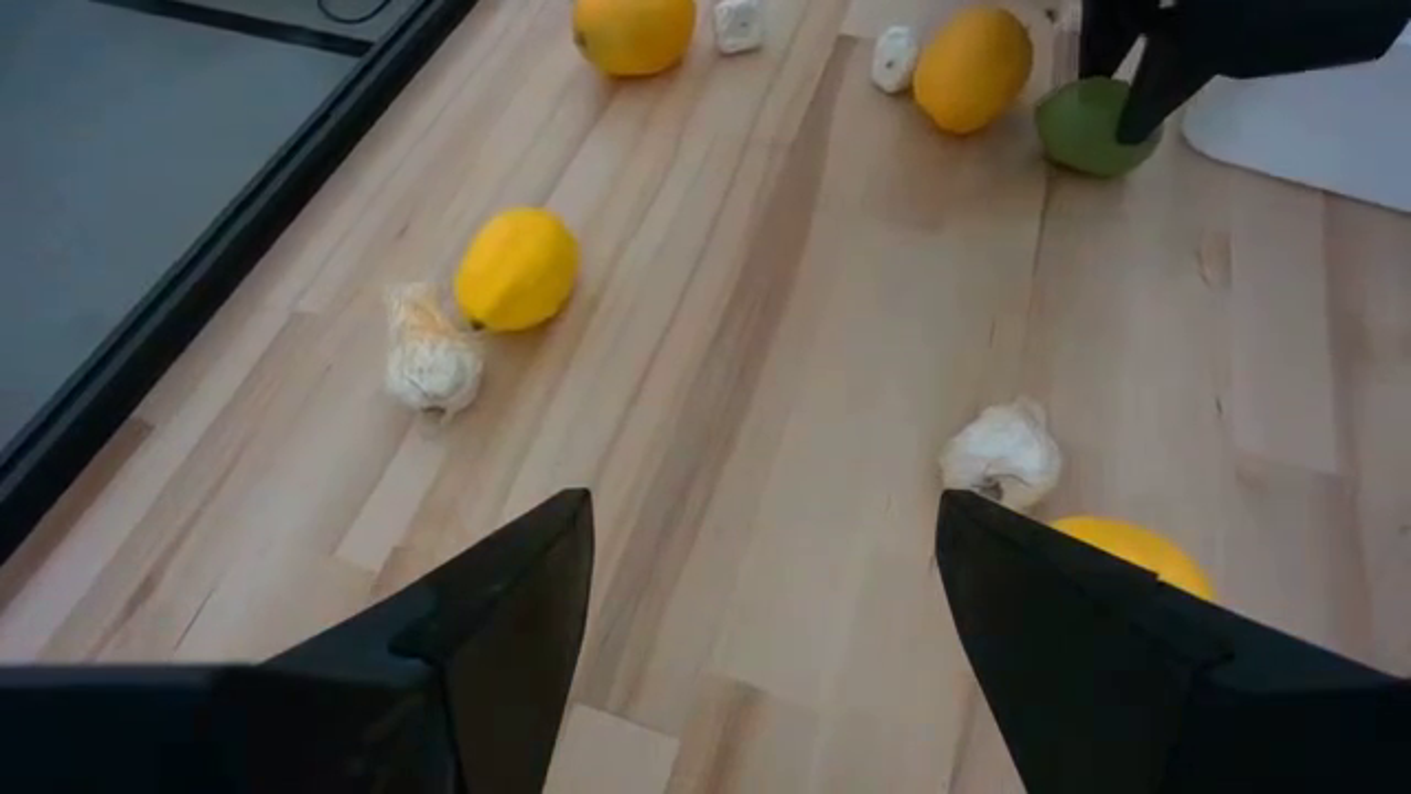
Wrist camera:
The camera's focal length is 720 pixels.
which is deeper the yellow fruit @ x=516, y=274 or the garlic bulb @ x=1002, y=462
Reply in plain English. Of the yellow fruit @ x=516, y=274 and the garlic bulb @ x=1002, y=462, the camera is farther from the yellow fruit.
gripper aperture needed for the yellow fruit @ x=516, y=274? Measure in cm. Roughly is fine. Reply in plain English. The yellow fruit @ x=516, y=274 is roughly 6 centimetres across.
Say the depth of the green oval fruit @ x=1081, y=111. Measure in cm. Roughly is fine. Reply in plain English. The distance from the camera to the green oval fruit @ x=1081, y=111 comes out to 36 centimetres.
